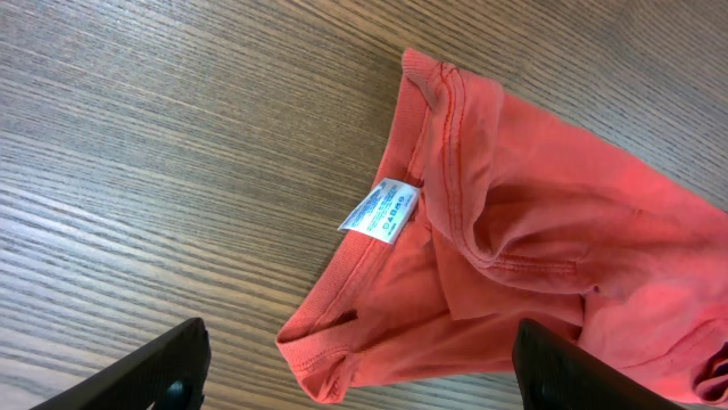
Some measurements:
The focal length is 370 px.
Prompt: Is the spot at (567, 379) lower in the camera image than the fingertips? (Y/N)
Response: Y

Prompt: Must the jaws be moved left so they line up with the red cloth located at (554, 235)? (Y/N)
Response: N

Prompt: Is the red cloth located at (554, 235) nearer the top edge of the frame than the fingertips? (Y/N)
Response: Y

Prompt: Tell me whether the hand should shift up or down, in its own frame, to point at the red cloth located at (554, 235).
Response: down

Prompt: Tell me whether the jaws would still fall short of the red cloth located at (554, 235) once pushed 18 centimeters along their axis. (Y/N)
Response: N

